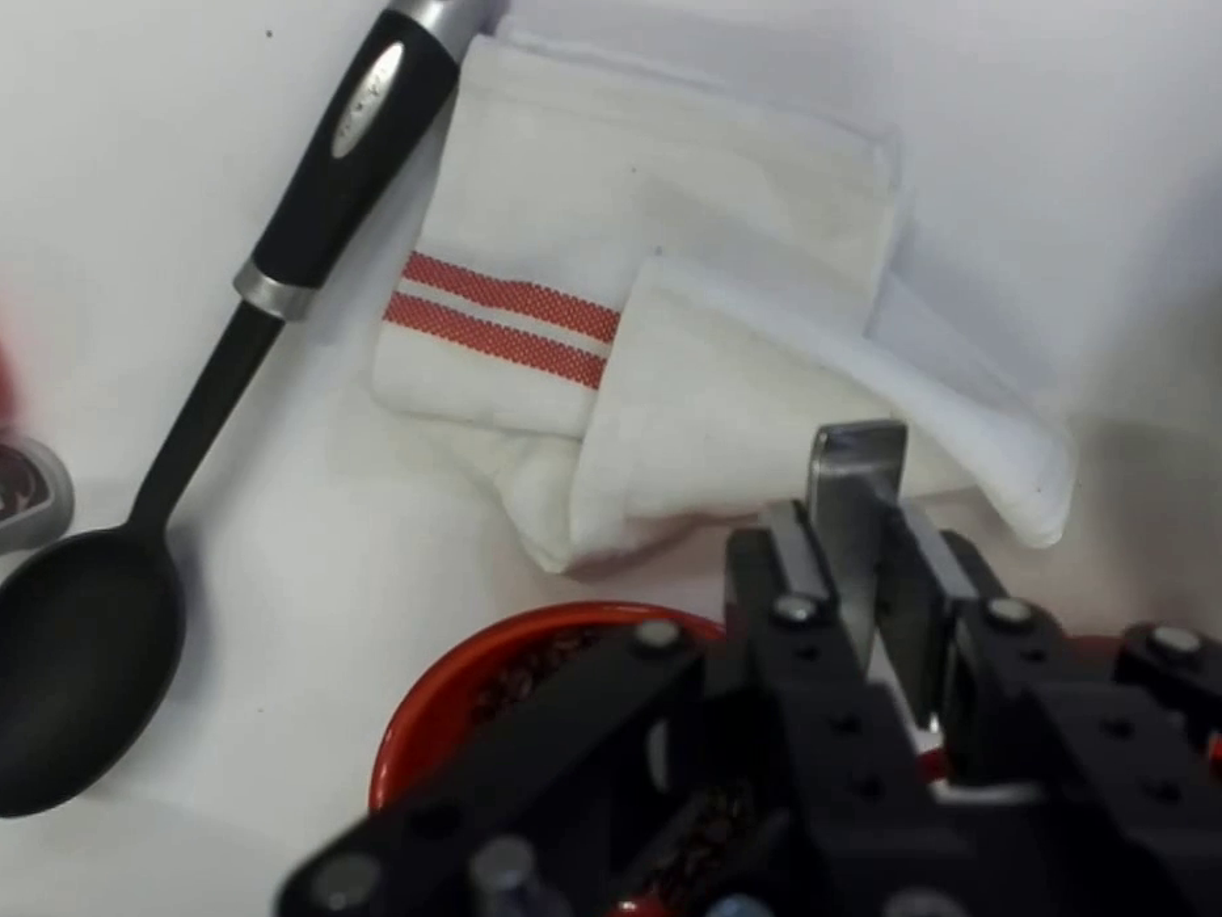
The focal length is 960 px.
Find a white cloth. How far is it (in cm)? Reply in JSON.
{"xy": [626, 353], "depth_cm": 26.9}
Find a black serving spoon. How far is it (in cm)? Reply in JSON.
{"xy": [66, 661], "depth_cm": 33.3}
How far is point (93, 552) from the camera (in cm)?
33.1
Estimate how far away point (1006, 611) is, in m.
0.13
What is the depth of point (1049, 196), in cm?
29.1
